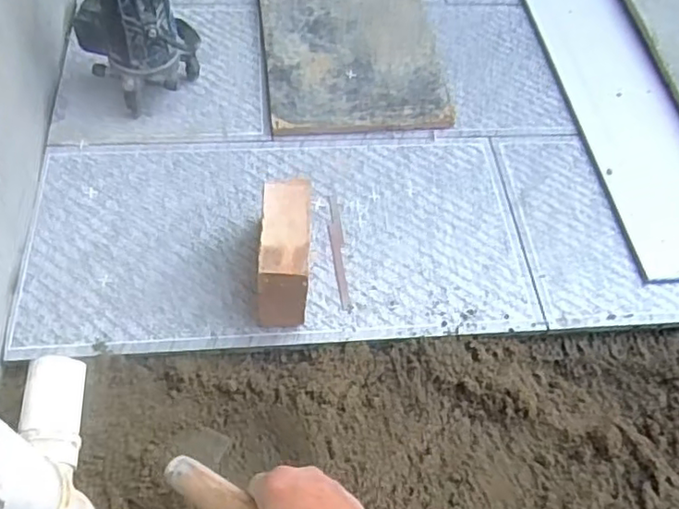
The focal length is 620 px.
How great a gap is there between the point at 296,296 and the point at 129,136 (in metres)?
0.37

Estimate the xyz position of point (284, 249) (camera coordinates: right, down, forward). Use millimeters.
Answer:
(-54, -5, 608)

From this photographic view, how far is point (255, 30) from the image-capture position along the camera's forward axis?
37.40 inches

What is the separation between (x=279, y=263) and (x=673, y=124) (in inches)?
24.77

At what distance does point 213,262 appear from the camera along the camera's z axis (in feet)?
2.39

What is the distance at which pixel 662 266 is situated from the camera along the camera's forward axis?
76.5cm

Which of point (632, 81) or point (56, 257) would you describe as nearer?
point (56, 257)

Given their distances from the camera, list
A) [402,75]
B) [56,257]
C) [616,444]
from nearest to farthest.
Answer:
[616,444] < [56,257] < [402,75]

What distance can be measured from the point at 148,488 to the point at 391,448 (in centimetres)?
23.9

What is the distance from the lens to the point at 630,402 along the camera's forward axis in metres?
0.70

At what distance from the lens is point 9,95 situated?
692 mm

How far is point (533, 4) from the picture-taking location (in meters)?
1.04

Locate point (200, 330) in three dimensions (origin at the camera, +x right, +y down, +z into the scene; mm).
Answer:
(-153, 83, 681)

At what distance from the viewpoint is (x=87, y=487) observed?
0.57 m

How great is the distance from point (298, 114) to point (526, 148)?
320mm

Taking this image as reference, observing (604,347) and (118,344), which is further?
(604,347)

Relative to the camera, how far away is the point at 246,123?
2.791ft

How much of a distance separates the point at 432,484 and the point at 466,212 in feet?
1.12

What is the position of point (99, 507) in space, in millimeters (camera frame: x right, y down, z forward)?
(-219, 231, 568)

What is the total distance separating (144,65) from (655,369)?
72.5 centimetres

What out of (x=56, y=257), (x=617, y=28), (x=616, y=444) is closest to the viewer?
(x=616, y=444)

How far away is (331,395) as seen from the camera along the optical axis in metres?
0.65

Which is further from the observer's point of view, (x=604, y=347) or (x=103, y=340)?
(x=604, y=347)
